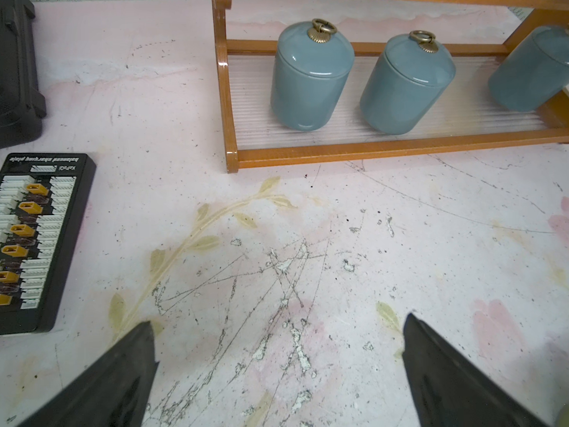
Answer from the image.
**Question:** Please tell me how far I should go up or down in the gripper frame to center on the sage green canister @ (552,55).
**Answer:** up by 8.3 centimetres

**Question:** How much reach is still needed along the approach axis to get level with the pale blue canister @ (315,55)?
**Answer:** approximately 19.4 centimetres

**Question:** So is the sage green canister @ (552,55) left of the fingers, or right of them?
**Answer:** right

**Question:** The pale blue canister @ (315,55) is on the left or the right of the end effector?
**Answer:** right

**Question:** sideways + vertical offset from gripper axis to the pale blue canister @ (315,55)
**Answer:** right by 3.1 centimetres and up by 8.4 centimetres

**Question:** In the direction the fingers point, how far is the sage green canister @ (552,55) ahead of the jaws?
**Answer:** approximately 27.8 centimetres

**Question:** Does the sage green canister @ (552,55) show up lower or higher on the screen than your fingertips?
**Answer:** higher

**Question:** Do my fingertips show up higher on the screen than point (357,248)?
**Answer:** no

